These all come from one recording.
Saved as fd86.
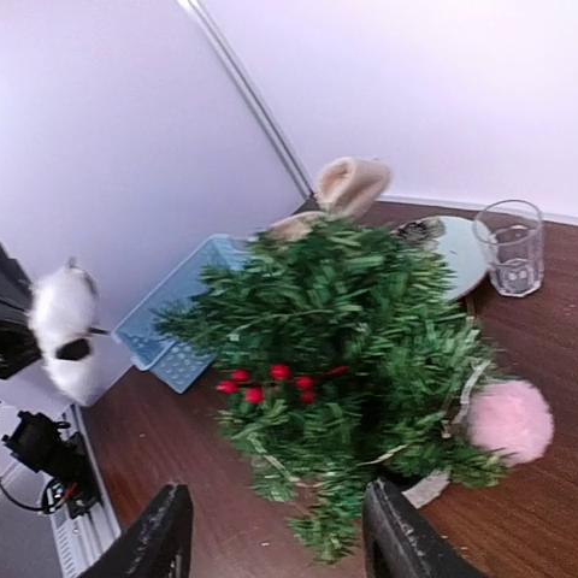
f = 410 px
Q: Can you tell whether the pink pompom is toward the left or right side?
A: Right.
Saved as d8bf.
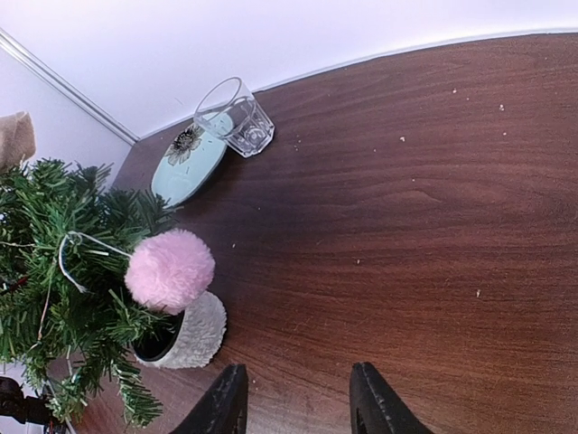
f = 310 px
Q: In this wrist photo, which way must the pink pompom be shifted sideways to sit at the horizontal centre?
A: Right.
